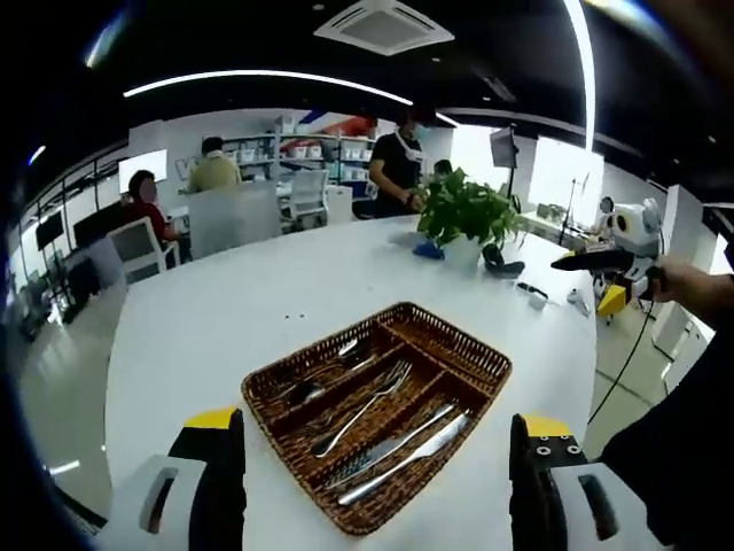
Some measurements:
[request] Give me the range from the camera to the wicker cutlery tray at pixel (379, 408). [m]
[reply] ~0.325 metres.
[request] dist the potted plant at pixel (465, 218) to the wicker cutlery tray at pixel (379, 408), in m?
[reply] ~0.576 metres.
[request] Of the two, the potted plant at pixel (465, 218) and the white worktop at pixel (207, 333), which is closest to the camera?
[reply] The white worktop.
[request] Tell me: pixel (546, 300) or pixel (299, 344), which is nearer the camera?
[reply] Pixel (299, 344).
